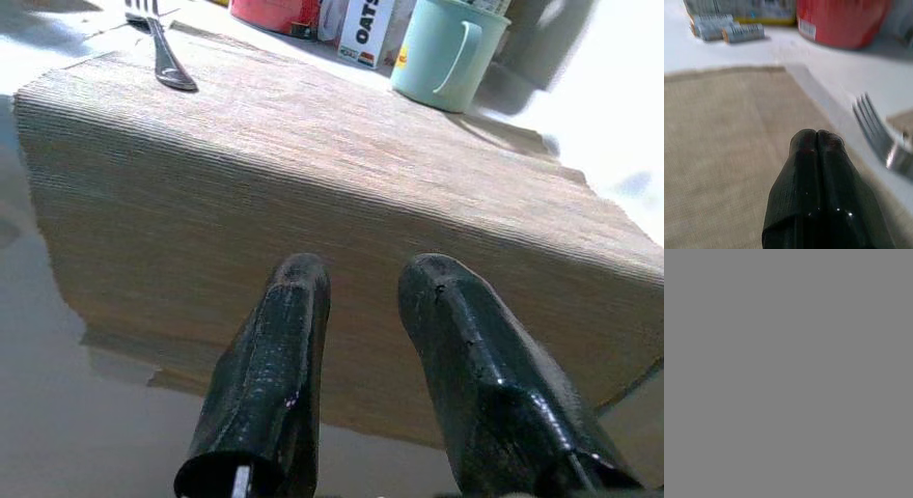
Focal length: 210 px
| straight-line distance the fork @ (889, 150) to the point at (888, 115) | 4.2 cm |
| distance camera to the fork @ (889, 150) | 13.4 cm |
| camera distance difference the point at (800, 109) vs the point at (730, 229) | 6.7 cm |
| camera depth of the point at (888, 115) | 16.4 cm |
